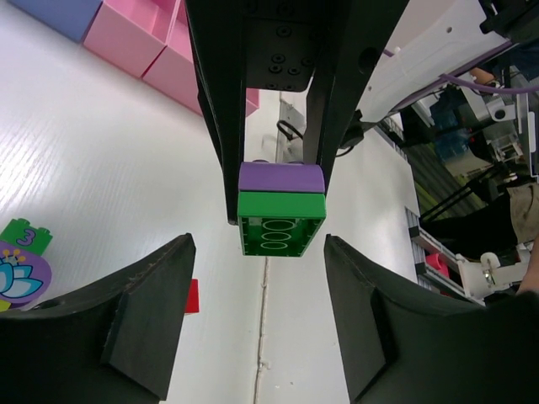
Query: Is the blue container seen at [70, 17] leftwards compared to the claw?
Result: yes
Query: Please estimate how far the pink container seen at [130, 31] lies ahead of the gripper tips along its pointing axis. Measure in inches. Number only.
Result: 12
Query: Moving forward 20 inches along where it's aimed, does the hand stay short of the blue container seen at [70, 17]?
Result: no
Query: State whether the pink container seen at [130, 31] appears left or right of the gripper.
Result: left
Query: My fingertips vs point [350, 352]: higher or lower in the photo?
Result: higher
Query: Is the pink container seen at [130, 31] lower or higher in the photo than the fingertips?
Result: higher
